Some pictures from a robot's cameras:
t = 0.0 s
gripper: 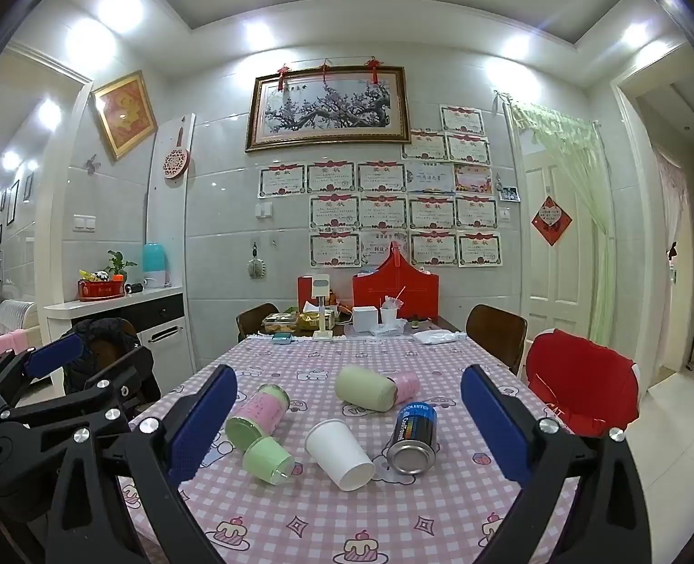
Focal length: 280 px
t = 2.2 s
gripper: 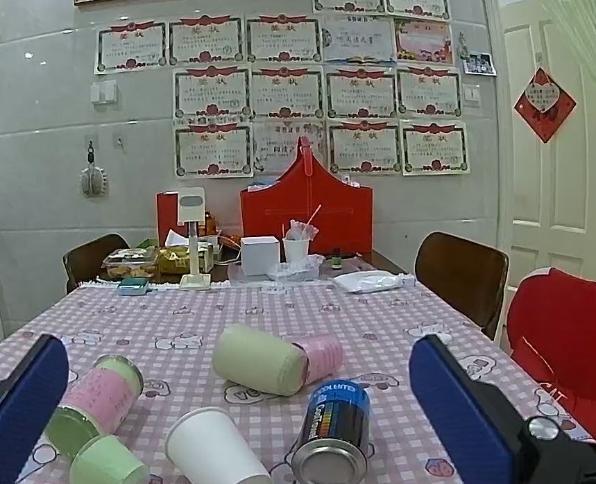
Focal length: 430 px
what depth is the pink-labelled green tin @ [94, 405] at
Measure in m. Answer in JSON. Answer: {"answer_m": 0.37}
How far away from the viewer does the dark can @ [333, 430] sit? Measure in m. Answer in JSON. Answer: {"answer_m": 0.34}
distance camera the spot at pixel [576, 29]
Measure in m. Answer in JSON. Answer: {"answer_m": 1.47}
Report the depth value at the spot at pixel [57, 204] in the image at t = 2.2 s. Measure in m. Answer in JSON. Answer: {"answer_m": 1.44}
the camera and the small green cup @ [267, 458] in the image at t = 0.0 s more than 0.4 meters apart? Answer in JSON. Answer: {"answer": false}
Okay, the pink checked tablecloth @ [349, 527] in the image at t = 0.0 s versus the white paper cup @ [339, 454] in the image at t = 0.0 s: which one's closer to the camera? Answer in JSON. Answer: {"answer": "pink checked tablecloth"}
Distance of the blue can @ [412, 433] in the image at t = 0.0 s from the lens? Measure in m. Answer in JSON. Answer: {"answer_m": 0.32}
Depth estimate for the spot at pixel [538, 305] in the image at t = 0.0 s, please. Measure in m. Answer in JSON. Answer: {"answer_m": 2.09}
